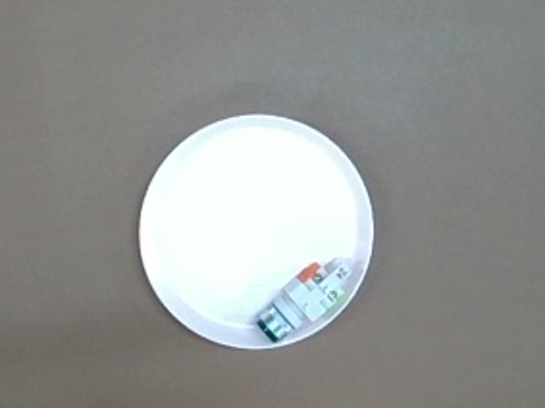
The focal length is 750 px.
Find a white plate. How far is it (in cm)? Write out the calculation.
Pixel: (259, 197)
Opposite edges: (141, 231), (372, 231)
Size in pixels = 372 − 141 = 231 px
Physical size ≈ 18.4 cm
Distance from the camera = focal length × physical size ÷ size in pixels = 750 × 18.4 ÷ 231 = 59.7 cm
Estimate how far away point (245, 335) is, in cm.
60.8
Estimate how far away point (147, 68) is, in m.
0.59
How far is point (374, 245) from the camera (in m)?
0.61
